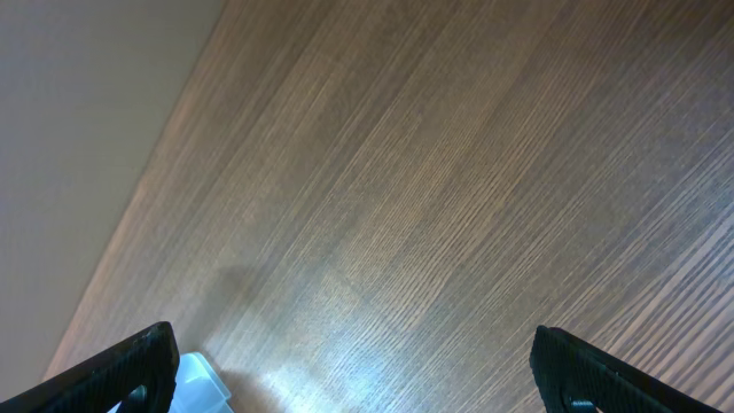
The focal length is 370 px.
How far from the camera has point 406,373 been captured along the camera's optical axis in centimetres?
33.1

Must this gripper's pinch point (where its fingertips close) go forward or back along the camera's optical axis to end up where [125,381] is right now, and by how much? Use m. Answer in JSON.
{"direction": "back", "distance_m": 0.021}

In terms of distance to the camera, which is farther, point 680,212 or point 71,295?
point 71,295

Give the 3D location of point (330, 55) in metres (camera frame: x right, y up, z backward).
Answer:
(-0.033, 0.152, -0.379)

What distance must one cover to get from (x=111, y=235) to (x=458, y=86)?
479 millimetres

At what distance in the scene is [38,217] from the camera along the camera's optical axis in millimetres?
418

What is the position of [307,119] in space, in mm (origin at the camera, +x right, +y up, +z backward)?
(-58, 88, -385)

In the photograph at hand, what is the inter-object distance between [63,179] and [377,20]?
1.270ft

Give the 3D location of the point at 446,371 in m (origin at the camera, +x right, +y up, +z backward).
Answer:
(0.071, -0.142, -0.318)

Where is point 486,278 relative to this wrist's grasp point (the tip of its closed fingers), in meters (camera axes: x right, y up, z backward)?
(0.103, -0.026, -0.214)

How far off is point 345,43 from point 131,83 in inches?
9.67

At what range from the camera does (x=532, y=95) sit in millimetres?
303

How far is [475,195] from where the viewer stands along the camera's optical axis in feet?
1.039

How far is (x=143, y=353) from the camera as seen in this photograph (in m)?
0.080

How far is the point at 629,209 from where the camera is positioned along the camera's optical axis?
27.3 centimetres

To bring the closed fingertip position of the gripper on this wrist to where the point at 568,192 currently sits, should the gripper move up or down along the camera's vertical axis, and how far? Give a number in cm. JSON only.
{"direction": "up", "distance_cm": 4.5}

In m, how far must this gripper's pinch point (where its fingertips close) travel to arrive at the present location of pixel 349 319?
0.272

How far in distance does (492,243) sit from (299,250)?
18.7cm

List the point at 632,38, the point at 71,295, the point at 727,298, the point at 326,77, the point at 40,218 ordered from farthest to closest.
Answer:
the point at 71,295, the point at 40,218, the point at 326,77, the point at 632,38, the point at 727,298

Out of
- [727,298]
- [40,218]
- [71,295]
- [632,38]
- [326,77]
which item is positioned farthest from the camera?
[71,295]

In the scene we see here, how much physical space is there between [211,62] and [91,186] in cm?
20.8

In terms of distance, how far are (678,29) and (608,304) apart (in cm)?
20.7

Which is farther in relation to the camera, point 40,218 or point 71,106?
point 40,218

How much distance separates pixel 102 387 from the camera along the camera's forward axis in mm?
67

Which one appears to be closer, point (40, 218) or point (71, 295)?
point (40, 218)

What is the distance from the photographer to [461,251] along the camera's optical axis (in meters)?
0.318

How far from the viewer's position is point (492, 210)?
31.0cm
